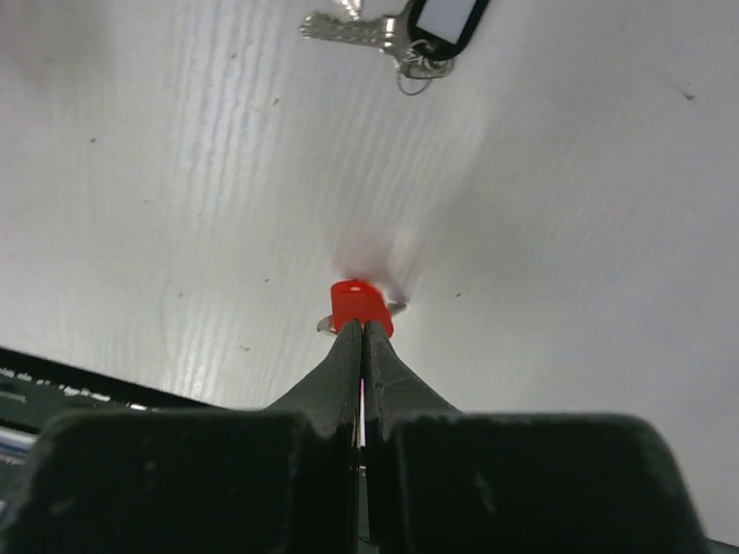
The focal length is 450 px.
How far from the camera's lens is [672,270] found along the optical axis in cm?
18.5

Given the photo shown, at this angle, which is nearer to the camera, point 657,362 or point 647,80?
point 647,80

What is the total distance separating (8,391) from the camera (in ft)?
0.804

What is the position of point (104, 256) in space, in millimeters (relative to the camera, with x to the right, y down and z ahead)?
(-119, -10, 201)

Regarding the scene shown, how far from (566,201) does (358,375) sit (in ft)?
0.399

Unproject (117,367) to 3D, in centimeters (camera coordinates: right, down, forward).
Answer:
(-13.1, 4.6, 23.3)

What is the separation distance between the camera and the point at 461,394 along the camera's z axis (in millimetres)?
224

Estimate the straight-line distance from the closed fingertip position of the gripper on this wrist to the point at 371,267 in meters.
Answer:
0.050

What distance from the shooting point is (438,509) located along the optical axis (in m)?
0.030

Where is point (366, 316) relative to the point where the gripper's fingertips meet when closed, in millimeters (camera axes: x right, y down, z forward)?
(1, -3, 18)

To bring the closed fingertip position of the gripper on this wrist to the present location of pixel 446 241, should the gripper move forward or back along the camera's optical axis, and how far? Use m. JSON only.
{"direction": "forward", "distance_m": 0.037}

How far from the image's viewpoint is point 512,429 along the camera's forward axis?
0.109 ft

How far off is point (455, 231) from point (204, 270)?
111 millimetres

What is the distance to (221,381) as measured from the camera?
232 millimetres

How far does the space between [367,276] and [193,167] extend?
0.084m

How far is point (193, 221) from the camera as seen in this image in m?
0.190

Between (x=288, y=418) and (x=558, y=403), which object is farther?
(x=558, y=403)

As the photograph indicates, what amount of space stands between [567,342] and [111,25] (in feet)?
0.729

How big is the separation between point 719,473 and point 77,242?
341 mm

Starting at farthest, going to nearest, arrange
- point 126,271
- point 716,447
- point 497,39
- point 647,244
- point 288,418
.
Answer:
point 716,447, point 126,271, point 647,244, point 497,39, point 288,418

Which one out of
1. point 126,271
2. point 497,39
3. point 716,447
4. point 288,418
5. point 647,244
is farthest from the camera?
point 716,447

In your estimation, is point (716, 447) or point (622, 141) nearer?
point (622, 141)

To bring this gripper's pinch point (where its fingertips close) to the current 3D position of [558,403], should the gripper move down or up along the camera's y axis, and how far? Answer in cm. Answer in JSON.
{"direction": "down", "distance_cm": 4.5}

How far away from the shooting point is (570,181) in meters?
0.171

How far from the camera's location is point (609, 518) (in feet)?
0.096

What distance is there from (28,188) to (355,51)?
14.9cm

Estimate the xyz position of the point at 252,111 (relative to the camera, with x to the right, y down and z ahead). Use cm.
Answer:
(-4.4, -6.2, 16.7)
